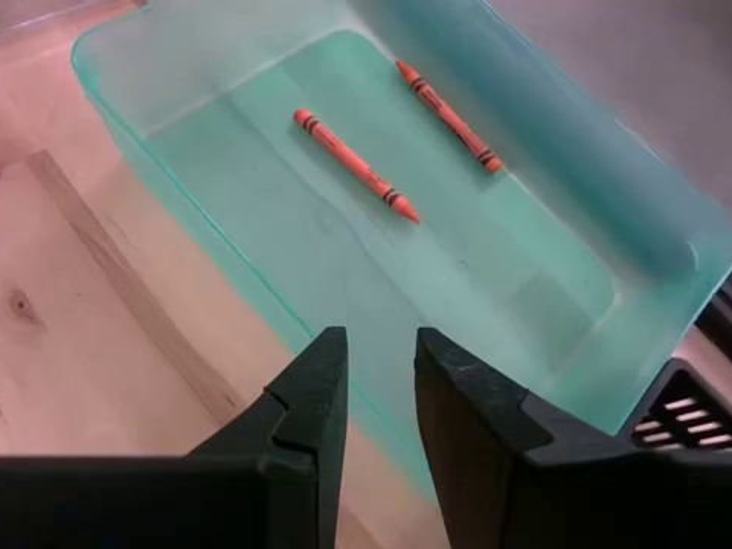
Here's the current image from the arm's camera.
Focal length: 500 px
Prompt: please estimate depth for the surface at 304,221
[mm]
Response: 257

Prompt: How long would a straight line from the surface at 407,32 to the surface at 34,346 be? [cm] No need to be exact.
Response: 27

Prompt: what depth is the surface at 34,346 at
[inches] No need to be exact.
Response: 8

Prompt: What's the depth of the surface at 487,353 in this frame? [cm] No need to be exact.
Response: 26

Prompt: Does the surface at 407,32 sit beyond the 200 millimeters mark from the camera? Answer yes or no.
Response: yes

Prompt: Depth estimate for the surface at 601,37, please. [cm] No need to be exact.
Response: 171

